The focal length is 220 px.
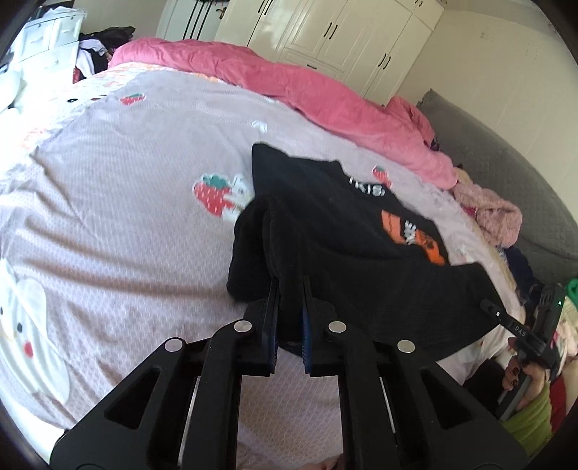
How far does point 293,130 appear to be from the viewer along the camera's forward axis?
464 mm

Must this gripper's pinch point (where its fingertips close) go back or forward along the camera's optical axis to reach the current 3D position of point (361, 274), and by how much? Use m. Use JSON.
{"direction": "forward", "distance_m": 0.056}

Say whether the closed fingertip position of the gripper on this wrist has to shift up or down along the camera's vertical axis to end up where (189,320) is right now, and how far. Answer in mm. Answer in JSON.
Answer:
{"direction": "down", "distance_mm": 28}

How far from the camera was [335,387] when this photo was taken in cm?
13.9

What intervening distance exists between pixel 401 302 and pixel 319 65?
9.324 feet

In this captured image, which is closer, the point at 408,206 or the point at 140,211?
the point at 140,211

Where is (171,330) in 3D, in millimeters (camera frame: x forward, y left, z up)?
(125, 80, -68)

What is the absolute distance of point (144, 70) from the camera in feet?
1.507

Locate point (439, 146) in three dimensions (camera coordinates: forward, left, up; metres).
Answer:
(1.493, -1.297, 0.725)

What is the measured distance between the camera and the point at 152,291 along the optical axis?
0.135 m

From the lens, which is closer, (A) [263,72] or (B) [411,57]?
(A) [263,72]

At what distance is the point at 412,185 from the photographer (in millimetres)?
576

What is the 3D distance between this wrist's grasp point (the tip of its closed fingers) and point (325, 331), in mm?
56

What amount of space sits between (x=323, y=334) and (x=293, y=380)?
9.1 cm

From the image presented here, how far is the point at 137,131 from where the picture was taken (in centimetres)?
24.8

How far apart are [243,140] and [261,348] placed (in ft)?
1.122

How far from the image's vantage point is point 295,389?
0.429ft

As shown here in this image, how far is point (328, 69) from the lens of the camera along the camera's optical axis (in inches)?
85.38

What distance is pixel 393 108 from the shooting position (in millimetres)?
1118

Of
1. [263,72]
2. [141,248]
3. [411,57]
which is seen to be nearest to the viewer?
[141,248]

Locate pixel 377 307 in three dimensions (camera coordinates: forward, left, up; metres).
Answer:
(0.174, -0.077, -0.067)

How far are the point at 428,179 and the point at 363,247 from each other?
2.124ft

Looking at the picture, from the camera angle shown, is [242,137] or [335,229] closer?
[335,229]

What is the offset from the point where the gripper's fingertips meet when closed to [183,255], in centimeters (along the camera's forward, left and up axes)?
(3.9, 8.7, 1.4)

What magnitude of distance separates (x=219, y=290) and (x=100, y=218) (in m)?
0.133

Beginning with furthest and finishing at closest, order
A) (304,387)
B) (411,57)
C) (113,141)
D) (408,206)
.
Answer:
(411,57)
(408,206)
(113,141)
(304,387)

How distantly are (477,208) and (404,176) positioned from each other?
731mm
